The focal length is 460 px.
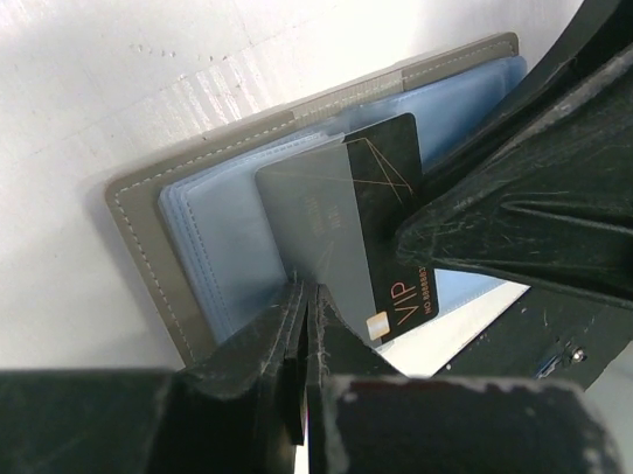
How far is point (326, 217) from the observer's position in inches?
5.76

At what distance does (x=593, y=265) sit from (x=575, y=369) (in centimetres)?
19.3

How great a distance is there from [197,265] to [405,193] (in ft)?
0.24

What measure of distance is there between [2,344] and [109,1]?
0.303ft

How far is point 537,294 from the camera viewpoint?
0.25m

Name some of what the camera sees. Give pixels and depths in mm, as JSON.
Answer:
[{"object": "silvery-grey card", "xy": [312, 215], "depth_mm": 144}, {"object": "black VIP card", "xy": [384, 168], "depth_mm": 148}]

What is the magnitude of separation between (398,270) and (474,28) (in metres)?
0.09

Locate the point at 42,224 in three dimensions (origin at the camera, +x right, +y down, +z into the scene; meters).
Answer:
(-0.070, -0.003, 0.115)

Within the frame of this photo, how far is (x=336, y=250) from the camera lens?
153 millimetres

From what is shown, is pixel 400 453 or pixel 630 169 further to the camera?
pixel 630 169

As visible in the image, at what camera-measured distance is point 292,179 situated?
13.6cm

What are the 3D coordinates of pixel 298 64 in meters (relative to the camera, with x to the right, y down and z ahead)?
(-0.005, -0.051, 0.134)

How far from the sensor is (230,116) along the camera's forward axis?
0.13 meters

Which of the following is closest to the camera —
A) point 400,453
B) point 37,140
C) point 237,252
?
point 400,453

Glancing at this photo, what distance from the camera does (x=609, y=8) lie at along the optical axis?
0.445ft

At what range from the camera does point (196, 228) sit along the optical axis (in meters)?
0.13

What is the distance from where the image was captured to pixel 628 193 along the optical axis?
128 millimetres
